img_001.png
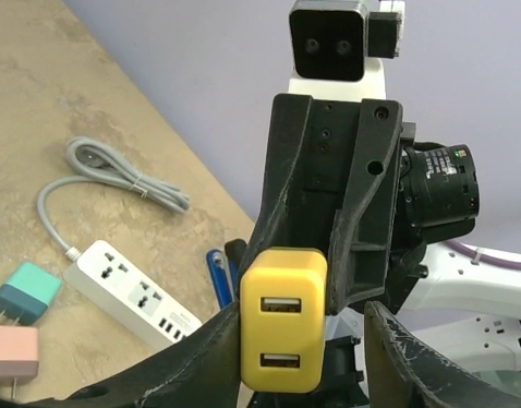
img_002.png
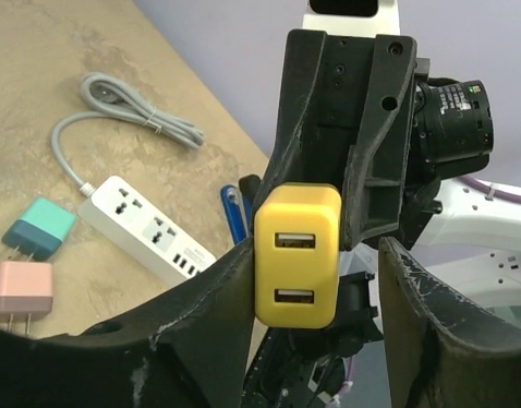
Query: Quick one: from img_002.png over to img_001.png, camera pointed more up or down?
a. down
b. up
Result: b.
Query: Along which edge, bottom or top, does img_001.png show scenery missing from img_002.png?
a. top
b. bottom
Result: a.
